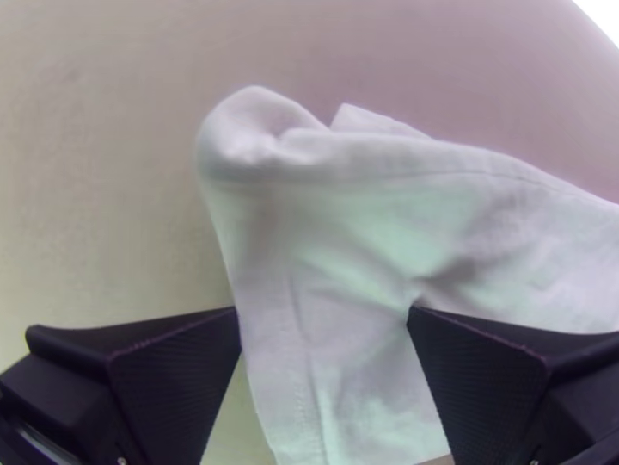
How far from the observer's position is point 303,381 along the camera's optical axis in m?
0.10

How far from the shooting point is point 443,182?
4.17 inches

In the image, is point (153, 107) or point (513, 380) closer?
point (513, 380)

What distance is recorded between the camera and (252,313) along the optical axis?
10.3cm

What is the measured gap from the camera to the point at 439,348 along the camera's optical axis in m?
0.08

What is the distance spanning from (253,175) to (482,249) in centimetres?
9.9

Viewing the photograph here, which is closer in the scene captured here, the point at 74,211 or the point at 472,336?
the point at 472,336

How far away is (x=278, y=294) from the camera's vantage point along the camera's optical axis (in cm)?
10.3

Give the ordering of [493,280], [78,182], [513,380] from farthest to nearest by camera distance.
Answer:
[493,280], [78,182], [513,380]

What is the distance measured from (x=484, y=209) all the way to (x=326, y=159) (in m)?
0.07

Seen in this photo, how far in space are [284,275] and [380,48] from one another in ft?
0.34

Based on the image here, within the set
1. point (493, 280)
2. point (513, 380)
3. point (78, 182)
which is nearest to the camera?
point (513, 380)

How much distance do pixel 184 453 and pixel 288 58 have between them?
0.464ft

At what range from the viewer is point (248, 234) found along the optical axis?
100 millimetres

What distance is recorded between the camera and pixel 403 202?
105mm

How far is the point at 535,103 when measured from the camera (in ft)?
0.42

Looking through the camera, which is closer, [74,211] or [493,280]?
[74,211]

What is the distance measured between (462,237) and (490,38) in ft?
0.40

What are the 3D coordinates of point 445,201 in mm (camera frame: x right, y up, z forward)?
(53, 12, 108)

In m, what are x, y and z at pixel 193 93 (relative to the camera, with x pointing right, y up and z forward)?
(-0.046, 0.054, 0.100)

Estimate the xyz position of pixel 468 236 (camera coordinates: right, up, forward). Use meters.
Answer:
(0.066, -0.001, 0.111)

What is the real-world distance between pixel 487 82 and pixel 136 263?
186 millimetres

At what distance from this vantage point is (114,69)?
0.09 meters
